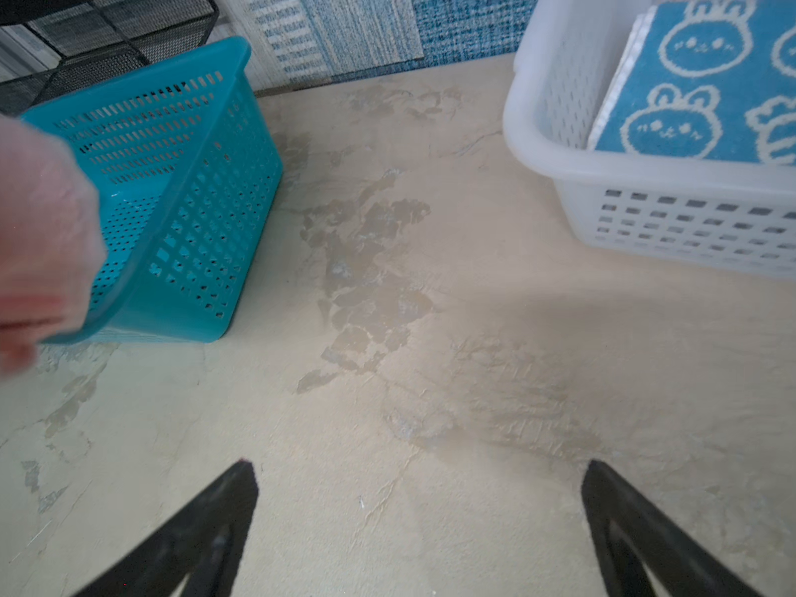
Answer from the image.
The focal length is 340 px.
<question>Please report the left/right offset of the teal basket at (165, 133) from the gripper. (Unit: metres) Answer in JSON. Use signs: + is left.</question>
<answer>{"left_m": 0.274}</answer>
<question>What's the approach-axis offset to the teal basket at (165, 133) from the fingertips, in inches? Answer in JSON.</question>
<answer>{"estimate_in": 13.5}</answer>
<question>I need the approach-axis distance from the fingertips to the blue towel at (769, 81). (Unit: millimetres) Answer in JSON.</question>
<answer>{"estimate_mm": 168}</answer>
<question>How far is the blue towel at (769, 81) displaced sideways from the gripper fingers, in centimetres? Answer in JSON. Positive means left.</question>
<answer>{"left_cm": -21.0}</answer>
